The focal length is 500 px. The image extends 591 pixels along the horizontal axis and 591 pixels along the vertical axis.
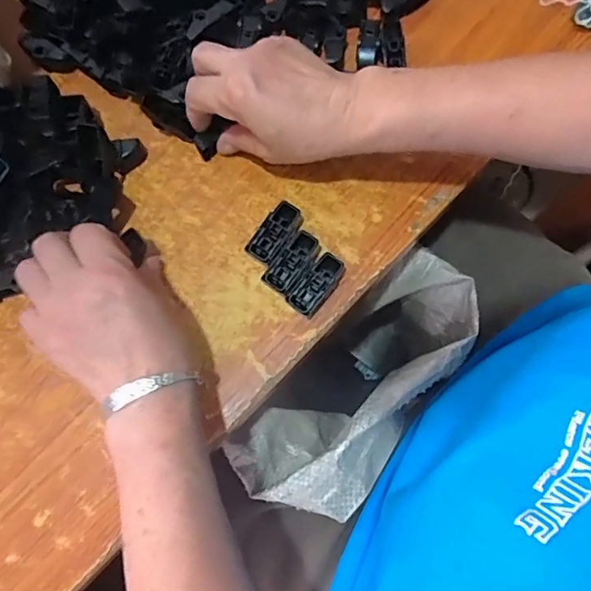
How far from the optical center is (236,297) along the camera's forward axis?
1.281 ft

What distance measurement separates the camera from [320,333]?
382mm

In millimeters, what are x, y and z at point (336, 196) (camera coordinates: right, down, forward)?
(33, -79, 407)

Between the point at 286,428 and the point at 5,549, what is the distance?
23.0 centimetres

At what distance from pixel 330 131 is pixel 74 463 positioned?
0.974ft

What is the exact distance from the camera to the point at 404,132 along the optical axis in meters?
0.33

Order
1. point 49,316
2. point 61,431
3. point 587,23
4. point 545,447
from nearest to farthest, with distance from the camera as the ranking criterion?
point 545,447
point 49,316
point 61,431
point 587,23

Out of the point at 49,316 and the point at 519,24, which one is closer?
the point at 49,316

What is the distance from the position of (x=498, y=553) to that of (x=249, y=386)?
0.20 m

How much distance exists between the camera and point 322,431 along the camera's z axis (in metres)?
0.49

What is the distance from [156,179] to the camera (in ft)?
1.37

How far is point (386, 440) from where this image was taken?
423 mm

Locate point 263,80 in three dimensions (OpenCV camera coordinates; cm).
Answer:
(-2.0, -14.0, 33.5)

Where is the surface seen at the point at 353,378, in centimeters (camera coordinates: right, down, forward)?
(9.4, 13.5, 80.4)

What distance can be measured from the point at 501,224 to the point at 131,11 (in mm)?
387

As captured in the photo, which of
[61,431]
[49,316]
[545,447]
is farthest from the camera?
[61,431]

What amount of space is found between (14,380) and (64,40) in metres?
0.28

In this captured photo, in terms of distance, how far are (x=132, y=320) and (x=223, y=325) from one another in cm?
8.9

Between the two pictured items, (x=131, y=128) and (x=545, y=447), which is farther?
(x=131, y=128)

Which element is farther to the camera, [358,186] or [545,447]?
[358,186]

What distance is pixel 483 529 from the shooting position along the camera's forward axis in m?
0.25

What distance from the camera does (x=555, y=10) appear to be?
0.43 meters

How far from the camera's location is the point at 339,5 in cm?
42.6
